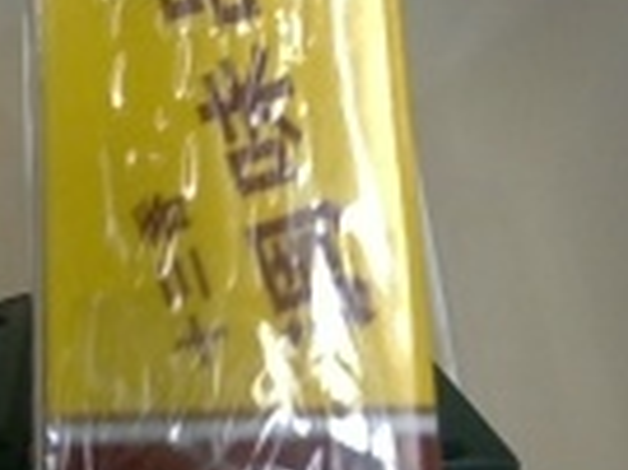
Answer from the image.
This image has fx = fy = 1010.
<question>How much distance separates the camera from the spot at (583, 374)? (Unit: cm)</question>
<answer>17.3 centimetres</answer>
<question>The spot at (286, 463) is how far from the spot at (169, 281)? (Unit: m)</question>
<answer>0.015 metres</answer>
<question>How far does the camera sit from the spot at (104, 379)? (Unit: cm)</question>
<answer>7.1 centimetres</answer>
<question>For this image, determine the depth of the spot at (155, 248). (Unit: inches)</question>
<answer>2.9 inches</answer>
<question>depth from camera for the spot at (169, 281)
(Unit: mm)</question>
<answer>73 millimetres</answer>
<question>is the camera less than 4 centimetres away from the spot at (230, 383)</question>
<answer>no</answer>
